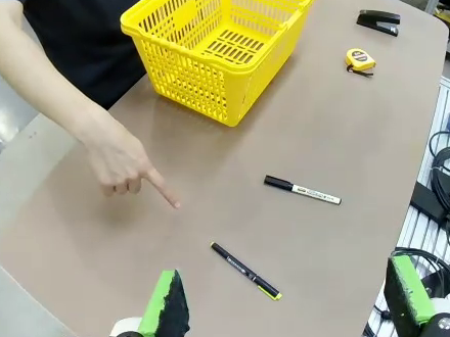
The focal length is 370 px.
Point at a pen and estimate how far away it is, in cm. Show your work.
Pixel: (244, 271)
Edge pixels: (212, 243), (279, 298)
Span in the image = sqrt((279 - 212)^2 + (298 - 243)^2) = 87 px
Physical span: about 13.3 cm
Distance from the camera = focal length * physical span / span in the image = 370 * 13.3 / 87 = 56.6 cm
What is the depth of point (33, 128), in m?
1.718
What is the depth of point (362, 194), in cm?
64.3
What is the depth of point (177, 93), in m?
0.678
